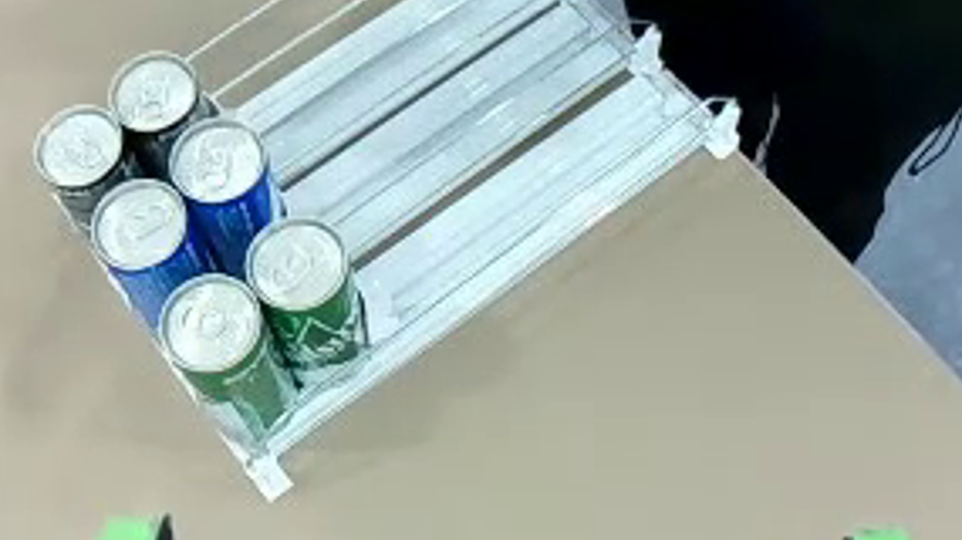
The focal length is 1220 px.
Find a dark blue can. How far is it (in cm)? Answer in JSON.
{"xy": [221, 160], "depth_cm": 63.3}
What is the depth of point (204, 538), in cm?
68.4
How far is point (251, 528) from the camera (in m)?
0.688
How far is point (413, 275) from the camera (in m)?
0.752
